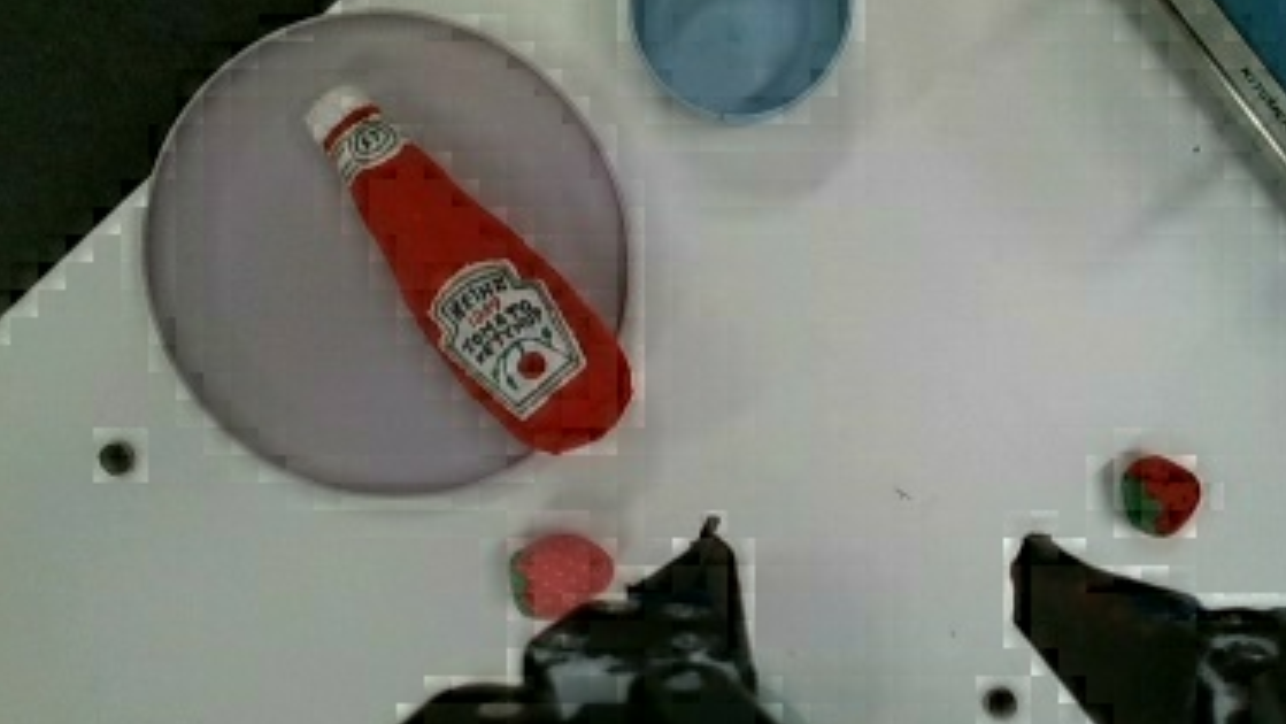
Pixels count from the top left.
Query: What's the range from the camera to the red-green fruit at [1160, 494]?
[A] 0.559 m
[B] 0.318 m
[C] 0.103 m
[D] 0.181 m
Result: A
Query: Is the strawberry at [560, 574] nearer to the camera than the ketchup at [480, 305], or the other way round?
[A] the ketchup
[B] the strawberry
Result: A
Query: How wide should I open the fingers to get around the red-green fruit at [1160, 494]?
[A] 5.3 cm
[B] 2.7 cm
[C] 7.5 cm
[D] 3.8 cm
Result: D
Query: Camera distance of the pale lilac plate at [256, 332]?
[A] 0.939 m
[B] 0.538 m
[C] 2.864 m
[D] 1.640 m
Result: B
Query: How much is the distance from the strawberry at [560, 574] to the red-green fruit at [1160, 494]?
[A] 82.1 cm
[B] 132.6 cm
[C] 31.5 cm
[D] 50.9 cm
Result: C
